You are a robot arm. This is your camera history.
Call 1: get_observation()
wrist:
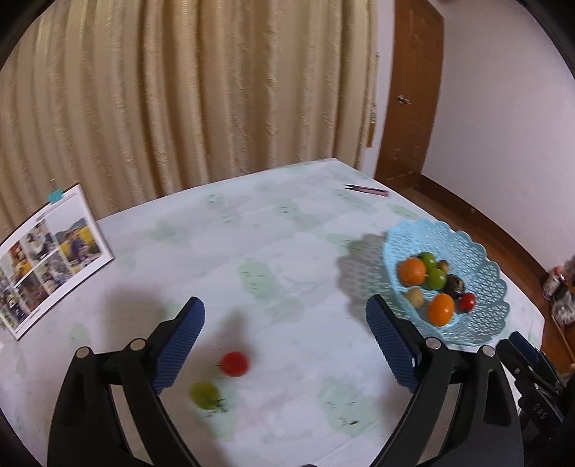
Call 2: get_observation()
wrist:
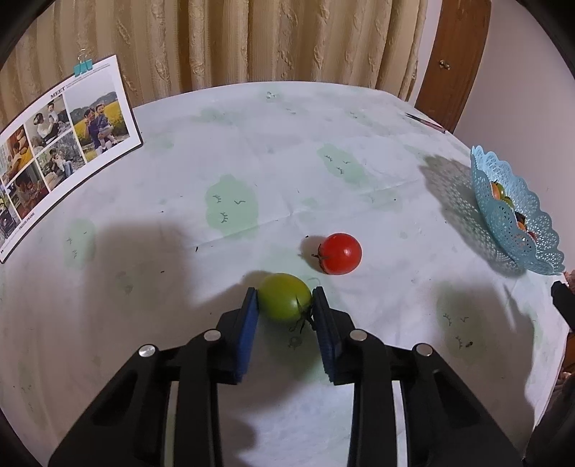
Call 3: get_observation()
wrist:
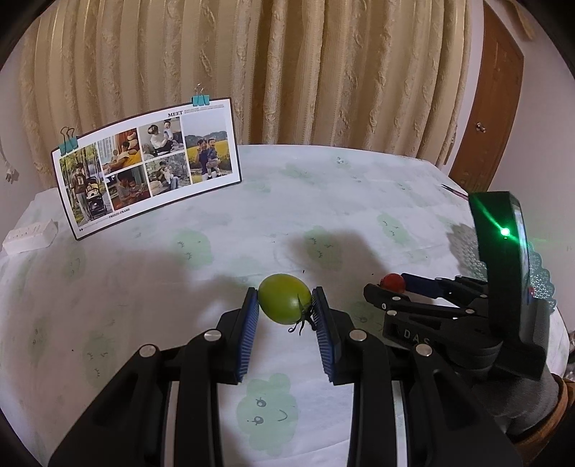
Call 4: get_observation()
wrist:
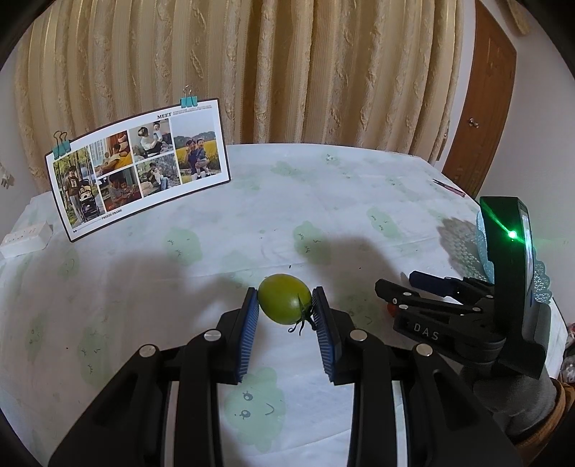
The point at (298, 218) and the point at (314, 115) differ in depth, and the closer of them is the point at (298, 218).
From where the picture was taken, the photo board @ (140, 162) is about 10 inches away.
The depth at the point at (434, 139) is 36 inches.
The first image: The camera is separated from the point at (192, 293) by 10 inches.
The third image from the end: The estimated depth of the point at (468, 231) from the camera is 7 inches.
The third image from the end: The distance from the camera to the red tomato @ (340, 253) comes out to 5 inches.
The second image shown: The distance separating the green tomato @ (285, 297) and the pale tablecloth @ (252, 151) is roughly 7 inches.
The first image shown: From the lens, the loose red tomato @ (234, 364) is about 7 inches away.
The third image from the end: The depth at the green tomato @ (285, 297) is 4 inches.
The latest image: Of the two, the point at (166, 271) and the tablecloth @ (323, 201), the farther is the tablecloth @ (323, 201).
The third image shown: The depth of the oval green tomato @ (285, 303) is 4 inches.
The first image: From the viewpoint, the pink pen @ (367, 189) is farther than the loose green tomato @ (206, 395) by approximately 13 inches.
